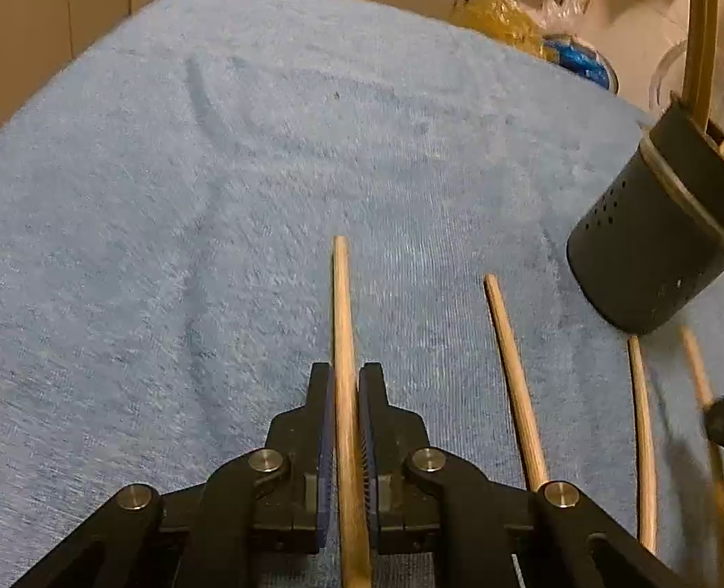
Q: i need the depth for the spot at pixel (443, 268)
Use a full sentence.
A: The distance between the lens and the spot at pixel (443, 268) is 18.1 centimetres.
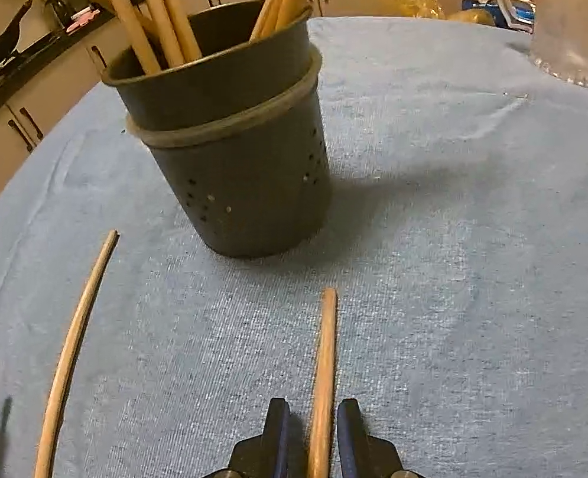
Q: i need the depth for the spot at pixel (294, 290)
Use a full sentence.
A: The distance between the lens and the spot at pixel (294, 290) is 15.7 centimetres.
